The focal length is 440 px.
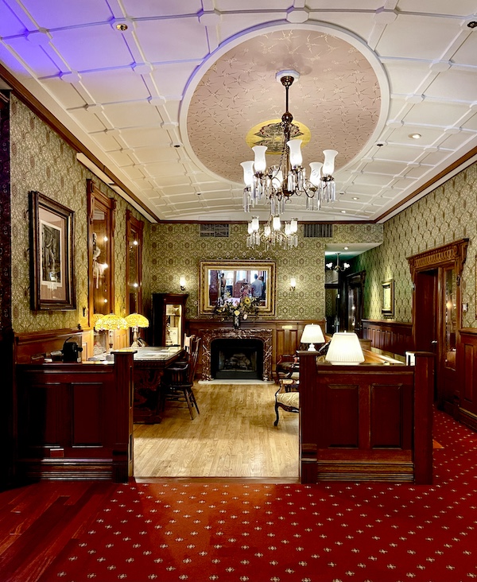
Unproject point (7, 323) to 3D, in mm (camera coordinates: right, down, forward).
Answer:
(-2110, 301, 4027)

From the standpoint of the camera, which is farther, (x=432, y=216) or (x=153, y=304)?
(x=153, y=304)

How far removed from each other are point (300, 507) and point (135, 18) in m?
3.96

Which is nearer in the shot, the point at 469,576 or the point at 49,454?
the point at 469,576

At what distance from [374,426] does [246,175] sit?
111 inches

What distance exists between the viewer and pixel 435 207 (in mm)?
7324

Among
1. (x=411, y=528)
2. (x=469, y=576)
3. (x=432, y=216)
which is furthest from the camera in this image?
(x=432, y=216)

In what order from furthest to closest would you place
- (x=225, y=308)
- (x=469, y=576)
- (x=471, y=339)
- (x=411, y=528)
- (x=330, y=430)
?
(x=225, y=308) → (x=471, y=339) → (x=330, y=430) → (x=411, y=528) → (x=469, y=576)

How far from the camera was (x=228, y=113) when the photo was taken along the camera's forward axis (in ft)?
16.3

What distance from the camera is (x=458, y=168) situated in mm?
6250

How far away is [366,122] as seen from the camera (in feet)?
17.0

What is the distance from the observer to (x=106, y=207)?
7.13 m

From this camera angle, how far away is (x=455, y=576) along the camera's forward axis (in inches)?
102

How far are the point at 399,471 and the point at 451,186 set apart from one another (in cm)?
453

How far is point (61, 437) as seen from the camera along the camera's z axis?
13.5 ft

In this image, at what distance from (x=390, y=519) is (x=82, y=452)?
2.73 meters

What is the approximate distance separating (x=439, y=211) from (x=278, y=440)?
4.54 metres

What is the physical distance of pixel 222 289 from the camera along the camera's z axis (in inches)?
411

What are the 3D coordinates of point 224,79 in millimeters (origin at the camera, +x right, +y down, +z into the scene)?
(-134, -2037, 4254)

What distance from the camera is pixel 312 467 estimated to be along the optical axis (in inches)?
158

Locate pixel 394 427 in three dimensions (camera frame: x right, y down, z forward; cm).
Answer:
(145, 126, 409)

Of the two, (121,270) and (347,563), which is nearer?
(347,563)

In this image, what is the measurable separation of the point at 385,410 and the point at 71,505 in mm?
2831
